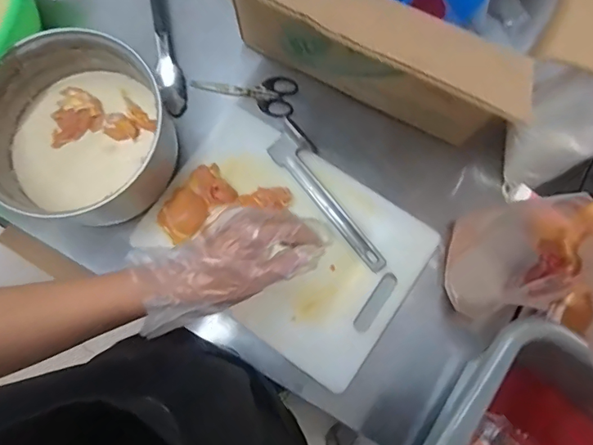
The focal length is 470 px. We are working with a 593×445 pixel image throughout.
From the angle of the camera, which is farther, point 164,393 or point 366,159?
point 366,159

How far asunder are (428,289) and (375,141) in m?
0.244

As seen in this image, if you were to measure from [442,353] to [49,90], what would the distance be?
0.629 meters

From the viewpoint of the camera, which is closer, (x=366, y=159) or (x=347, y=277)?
(x=347, y=277)

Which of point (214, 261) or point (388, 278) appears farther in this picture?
point (388, 278)

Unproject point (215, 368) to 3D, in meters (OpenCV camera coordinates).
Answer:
(-0.072, 0.130, 0.423)

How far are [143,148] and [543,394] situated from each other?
0.589 m

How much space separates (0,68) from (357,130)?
479mm

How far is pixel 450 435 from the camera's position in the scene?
0.442 metres

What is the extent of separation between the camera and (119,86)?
0.666 metres

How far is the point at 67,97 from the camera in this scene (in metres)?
0.641

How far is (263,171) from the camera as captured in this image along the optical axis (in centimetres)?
64.7

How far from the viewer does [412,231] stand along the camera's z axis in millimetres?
632

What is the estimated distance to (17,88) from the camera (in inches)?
24.01

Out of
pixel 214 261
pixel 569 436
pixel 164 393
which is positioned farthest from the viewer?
pixel 569 436

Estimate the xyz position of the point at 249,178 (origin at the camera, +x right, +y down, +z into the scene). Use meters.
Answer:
(-0.065, -0.060, 0.649)

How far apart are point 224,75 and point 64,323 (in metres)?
0.456

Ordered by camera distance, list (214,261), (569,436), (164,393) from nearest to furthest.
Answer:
1. (164,393)
2. (214,261)
3. (569,436)

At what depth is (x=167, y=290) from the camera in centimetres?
41.0

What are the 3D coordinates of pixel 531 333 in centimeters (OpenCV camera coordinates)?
(22.4, 10.6, 45.4)

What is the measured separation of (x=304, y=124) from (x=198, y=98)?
16.3cm

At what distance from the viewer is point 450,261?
619mm

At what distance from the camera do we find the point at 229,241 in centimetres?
42.2
